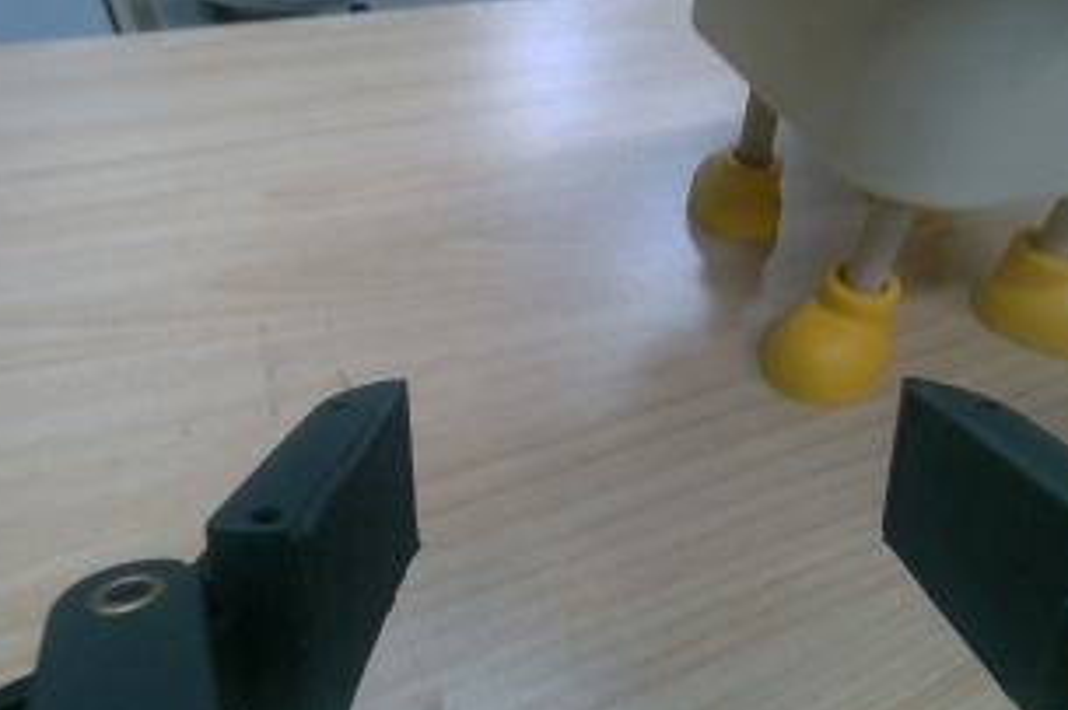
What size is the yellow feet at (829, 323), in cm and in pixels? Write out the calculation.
Physical span ≈ 4.4 cm
Endpoints: (819, 405), (837, 266)
Apparent span = √((837 − 819)² + (405 − 266)²) = 140 px
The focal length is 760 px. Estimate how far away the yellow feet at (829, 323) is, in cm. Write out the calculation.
Depth = focal length × physical span / apparent span = 760 × 4.4 / 140 = 23.9 cm
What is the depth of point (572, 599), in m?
0.185
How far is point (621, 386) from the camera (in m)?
0.238
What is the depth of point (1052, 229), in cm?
25.2
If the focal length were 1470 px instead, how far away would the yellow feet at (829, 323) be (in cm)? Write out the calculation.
Depth = focal length × physical span / apparent span = 1470 × 4.4 / 140 = 46.2 cm
